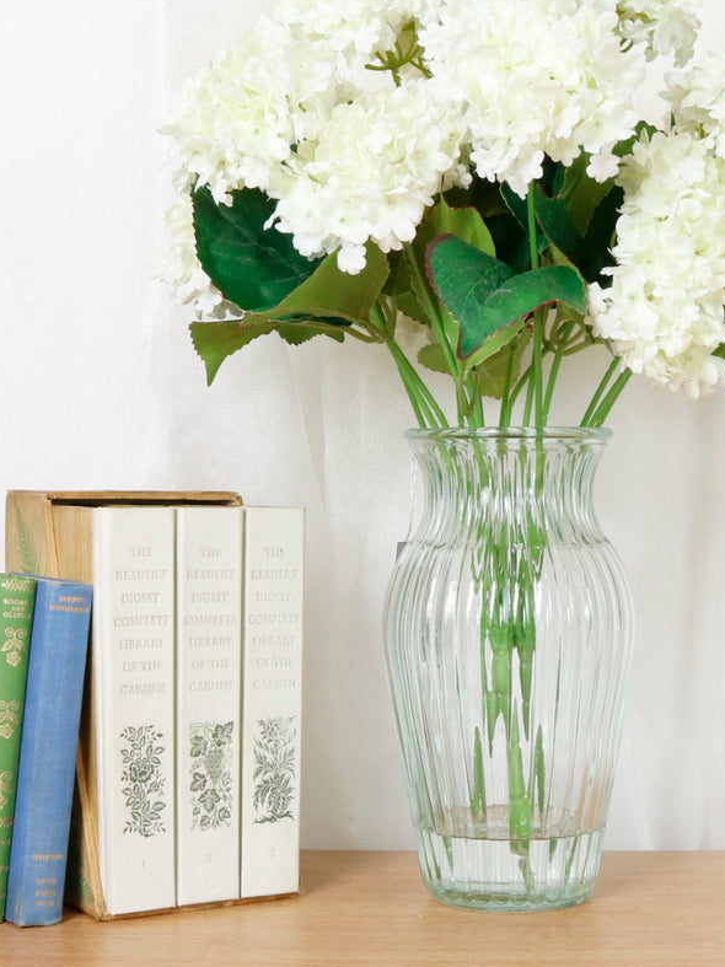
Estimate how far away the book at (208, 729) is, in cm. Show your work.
Opposite edges: (208, 508), (208, 902)
Real size ≈ 24.9 cm
Size in the image = 902 - 508 = 394 px
Focal length ≈ 1300 px
Distance = focal length * real size / size in the image = 1300 * 24.9 / 394 = 82.2 cm
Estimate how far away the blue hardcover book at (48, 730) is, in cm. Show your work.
Opposite edges: (65, 581), (32, 925)
Real size ≈ 20.9 cm
Size in the image = sqrt((65 - 32)^2 + (925 - 581)^2) = 346 px
Distance = focal length * real size / size in the image = 1300 * 20.9 / 346 = 78.5 cm
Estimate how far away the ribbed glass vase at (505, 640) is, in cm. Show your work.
Opposite edges: (505, 428), (505, 909)
Real size ≈ 31.0 cm
Size in the image = 909 - 428 = 481 px
Distance = focal length * real size / size in the image = 1300 * 31.0 / 481 = 83.8 cm
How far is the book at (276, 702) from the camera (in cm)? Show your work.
Opposite edges: (274, 508), (269, 896)
Real size ≈ 25.2 cm
Size in the image = sqrt((274 - 269)^2 + (896 - 508)^2) = 388 px
Distance = focal length * real size / size in the image = 1300 * 25.2 / 388 = 84.4 cm
